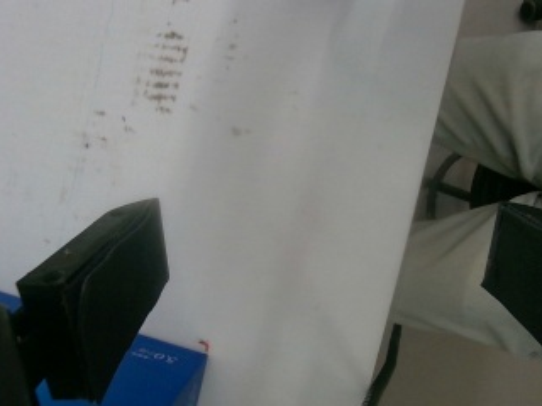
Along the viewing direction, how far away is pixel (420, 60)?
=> 30.4 centimeters.
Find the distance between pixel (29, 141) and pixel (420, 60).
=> 35.7 centimeters.
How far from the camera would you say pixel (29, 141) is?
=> 34.7 centimeters.
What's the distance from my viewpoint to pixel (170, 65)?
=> 33.1 centimeters.
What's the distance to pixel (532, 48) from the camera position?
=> 40.6 centimeters.
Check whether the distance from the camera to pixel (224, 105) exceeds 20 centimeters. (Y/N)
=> Y.
